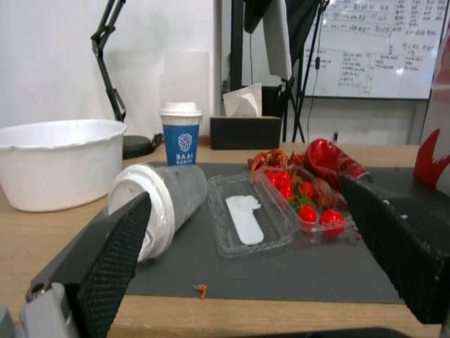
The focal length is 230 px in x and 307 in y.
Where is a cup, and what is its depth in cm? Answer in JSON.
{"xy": [182, 118], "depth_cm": 43.6}
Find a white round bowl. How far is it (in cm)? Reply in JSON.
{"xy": [60, 165], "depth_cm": 36.1}
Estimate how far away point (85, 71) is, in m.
0.79
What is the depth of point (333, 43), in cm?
232.3
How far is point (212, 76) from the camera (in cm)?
77.8
